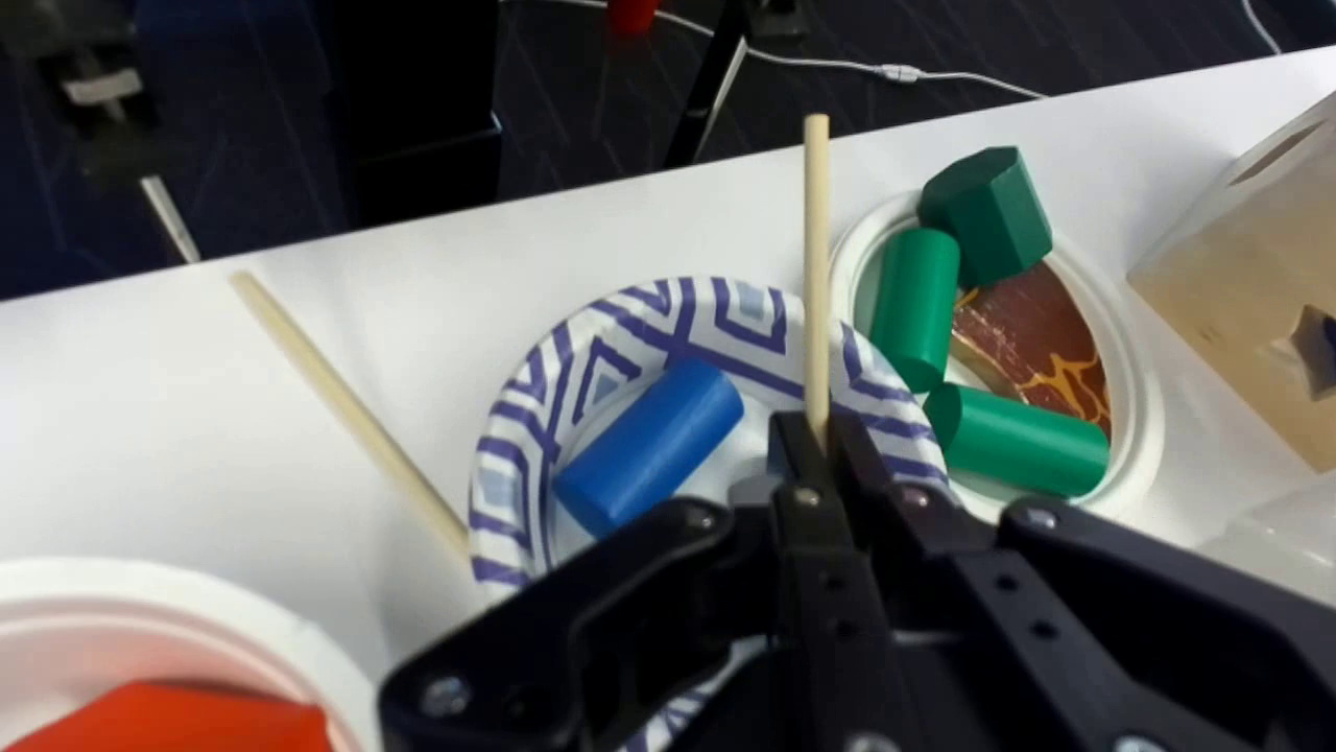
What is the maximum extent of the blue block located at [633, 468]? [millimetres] Around 64 mm long.
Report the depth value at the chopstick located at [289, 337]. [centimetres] 24 cm from the camera.
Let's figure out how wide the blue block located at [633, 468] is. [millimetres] roughly 28 mm
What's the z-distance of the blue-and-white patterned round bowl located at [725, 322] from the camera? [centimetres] Looks like 26 cm.
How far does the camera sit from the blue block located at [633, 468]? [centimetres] Somewhere near 23 cm.
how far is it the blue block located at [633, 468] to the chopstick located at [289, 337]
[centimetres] It comes to 12 cm.
